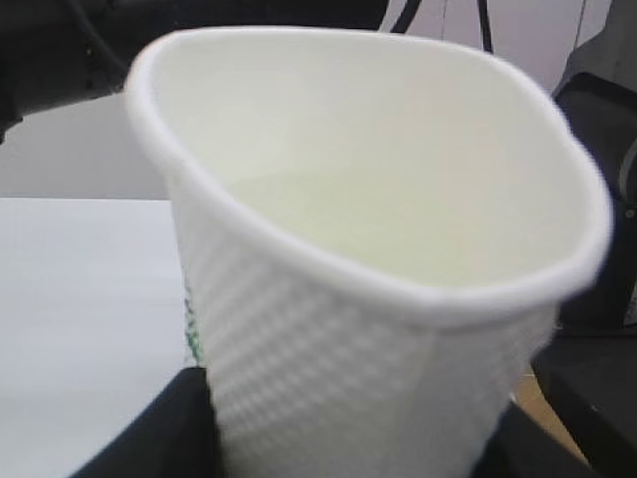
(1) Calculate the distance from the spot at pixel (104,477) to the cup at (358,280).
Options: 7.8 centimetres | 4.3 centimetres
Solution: 4.3 centimetres
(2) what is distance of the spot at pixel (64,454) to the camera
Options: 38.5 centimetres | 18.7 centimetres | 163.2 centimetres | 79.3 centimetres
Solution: 38.5 centimetres
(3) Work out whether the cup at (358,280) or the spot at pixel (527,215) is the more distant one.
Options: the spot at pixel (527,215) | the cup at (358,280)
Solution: the spot at pixel (527,215)
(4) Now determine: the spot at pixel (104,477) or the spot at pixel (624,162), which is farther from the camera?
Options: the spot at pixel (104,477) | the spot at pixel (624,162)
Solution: the spot at pixel (624,162)
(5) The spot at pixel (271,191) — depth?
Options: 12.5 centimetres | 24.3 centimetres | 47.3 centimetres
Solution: 12.5 centimetres
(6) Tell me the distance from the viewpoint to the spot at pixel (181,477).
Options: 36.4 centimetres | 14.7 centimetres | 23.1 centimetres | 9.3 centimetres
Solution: 9.3 centimetres
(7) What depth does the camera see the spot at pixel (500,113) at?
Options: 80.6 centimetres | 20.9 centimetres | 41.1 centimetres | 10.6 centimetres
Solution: 10.6 centimetres
